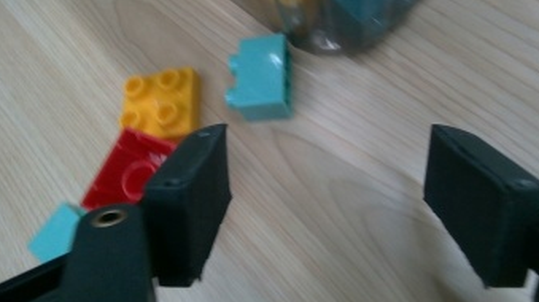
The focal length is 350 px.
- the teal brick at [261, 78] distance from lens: 133 mm
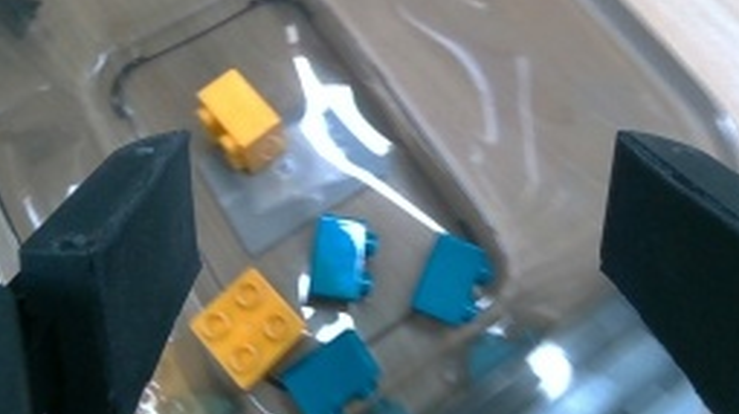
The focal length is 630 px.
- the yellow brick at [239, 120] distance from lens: 250 mm
